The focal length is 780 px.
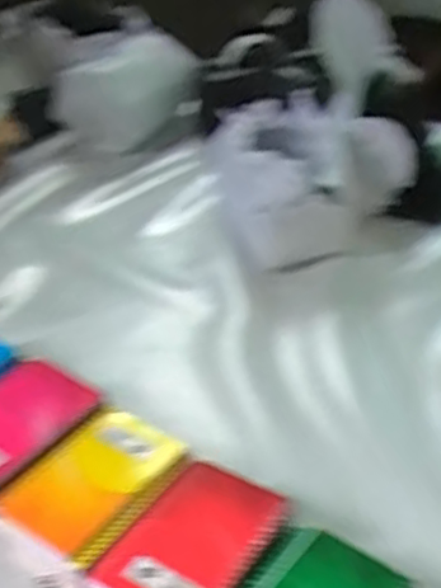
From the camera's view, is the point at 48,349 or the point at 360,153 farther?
the point at 360,153

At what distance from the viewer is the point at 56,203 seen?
1003 mm

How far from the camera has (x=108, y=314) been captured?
82.4 centimetres

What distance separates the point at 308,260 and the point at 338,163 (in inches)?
4.87

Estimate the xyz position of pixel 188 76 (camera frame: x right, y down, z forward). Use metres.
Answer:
(-0.043, -0.297, 1.125)

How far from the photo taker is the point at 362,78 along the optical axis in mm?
986

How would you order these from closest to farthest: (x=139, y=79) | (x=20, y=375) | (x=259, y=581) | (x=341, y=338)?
(x=259, y=581), (x=20, y=375), (x=341, y=338), (x=139, y=79)

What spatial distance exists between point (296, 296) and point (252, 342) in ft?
0.264

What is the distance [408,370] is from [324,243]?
0.185 metres

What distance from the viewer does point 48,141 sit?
112.3cm

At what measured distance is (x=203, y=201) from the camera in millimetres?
989

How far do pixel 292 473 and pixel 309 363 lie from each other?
0.109 m

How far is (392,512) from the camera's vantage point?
0.657m

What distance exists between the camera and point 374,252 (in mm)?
882

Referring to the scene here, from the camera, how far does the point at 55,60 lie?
121.2 cm

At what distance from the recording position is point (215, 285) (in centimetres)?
85.4

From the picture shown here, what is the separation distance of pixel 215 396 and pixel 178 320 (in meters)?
0.109

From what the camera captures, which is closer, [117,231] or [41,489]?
[41,489]

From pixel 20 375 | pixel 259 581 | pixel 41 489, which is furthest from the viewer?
pixel 20 375

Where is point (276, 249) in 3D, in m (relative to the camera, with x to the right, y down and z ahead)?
(0.060, -0.047, 0.847)

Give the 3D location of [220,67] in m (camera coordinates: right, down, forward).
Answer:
(0.001, -0.309, 1.121)

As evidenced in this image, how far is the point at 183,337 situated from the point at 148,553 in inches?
11.84
